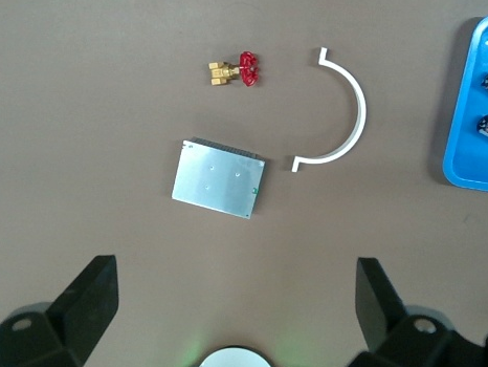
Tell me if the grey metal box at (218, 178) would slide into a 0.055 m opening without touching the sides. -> No
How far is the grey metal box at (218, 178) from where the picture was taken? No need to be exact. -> Approximately 25 in
